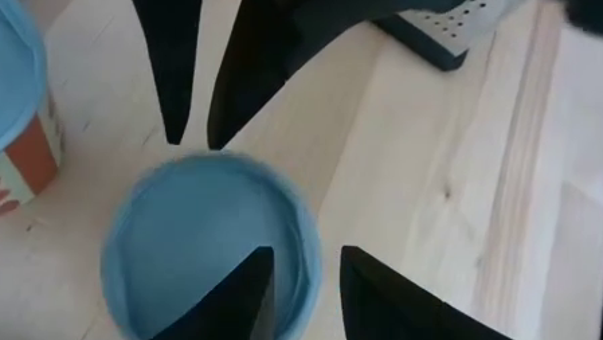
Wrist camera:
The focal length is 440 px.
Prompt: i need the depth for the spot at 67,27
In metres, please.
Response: 0.181 metres

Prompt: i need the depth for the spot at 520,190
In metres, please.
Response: 0.267 metres

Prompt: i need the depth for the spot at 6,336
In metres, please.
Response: 0.141 metres

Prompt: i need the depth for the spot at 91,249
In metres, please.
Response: 0.161 metres

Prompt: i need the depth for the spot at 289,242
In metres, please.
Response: 0.138 metres

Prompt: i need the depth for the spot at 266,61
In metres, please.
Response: 0.116 metres

